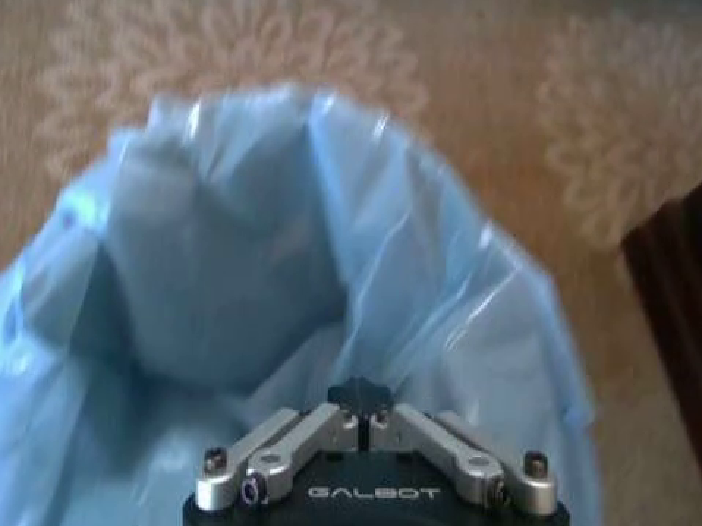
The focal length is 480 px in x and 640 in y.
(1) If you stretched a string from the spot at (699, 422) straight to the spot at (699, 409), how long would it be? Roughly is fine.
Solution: 10 mm.
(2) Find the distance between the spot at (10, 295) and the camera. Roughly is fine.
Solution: 164 mm.
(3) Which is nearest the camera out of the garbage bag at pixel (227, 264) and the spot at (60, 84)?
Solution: The garbage bag at pixel (227, 264).
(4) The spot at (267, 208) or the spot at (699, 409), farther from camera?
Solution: The spot at (699, 409).
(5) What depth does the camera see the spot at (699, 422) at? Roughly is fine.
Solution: 518 mm.
